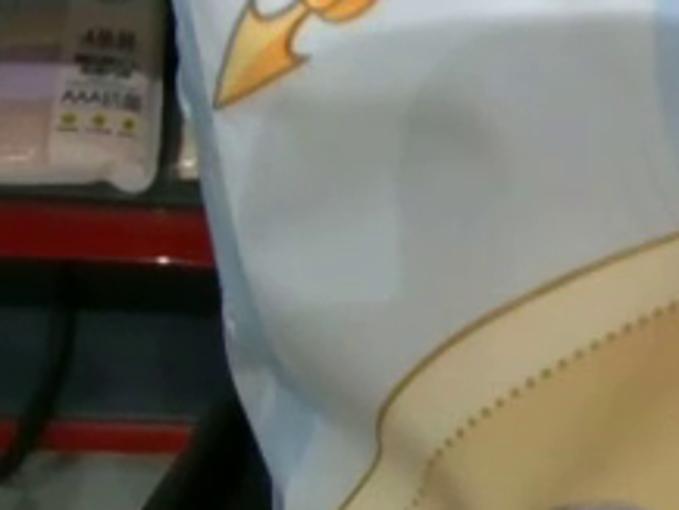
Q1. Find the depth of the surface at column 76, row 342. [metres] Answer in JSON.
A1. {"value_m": 1.108}

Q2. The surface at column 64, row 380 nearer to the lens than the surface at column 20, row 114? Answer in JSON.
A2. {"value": false}

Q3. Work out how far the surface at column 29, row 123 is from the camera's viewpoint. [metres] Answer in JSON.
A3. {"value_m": 0.734}

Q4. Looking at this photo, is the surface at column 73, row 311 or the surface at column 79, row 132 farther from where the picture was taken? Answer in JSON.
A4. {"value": "surface at column 73, row 311"}

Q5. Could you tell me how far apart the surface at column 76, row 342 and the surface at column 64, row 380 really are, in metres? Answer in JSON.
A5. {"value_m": 0.041}

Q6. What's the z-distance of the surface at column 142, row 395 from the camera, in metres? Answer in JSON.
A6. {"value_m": 1.089}

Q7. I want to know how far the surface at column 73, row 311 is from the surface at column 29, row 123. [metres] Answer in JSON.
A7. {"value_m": 0.416}

